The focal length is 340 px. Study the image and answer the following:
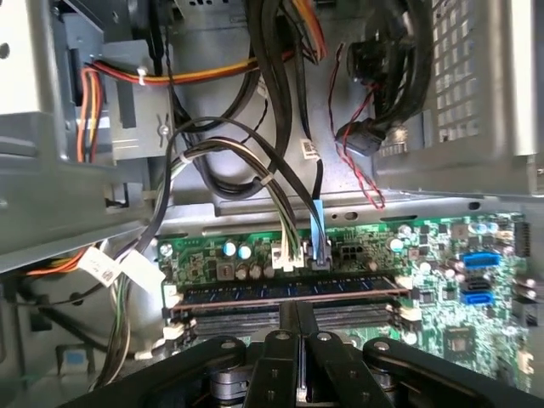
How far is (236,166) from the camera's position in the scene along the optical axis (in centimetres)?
22.8

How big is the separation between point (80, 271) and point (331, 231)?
17.6 centimetres

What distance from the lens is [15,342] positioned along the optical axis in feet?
0.767

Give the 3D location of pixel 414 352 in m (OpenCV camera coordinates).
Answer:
(0.045, 0.046, 0.105)

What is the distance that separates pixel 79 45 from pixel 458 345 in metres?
0.318

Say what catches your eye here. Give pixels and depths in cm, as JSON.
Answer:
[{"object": "ram", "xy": [289, 291], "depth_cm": 20.2}]

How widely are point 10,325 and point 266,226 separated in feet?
0.628

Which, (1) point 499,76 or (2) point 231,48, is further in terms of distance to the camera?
(2) point 231,48

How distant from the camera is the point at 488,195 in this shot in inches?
4.23

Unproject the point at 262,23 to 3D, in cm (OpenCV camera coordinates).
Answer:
(-0.4, -7.5, 13.7)

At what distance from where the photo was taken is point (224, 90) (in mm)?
226

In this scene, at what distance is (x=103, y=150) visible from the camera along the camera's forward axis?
21.6 centimetres

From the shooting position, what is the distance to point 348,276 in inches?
8.46

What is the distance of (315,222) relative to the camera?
201 mm

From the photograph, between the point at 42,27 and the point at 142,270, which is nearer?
the point at 42,27

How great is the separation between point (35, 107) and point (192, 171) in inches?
6.20

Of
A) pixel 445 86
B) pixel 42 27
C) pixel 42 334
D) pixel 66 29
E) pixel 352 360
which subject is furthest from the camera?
pixel 42 334

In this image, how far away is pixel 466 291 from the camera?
8.51 inches
